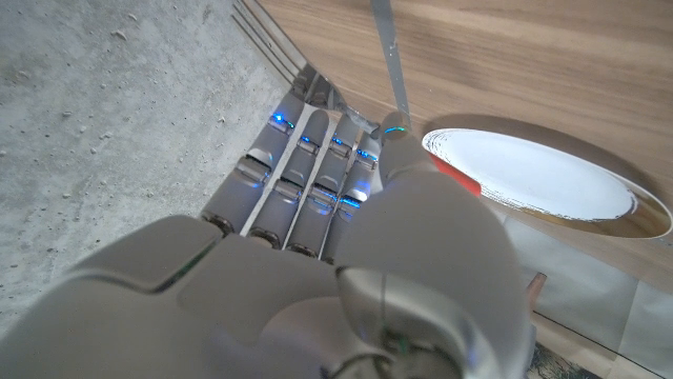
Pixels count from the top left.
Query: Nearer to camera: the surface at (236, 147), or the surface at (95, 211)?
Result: surface at (95, 211)
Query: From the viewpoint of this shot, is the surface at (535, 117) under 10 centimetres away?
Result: no
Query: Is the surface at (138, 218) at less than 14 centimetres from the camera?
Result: no
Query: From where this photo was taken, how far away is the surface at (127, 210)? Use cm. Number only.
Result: 32.2
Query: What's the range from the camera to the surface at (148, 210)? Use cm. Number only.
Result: 34.6
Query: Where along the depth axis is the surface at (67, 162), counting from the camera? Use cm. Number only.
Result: 25.0
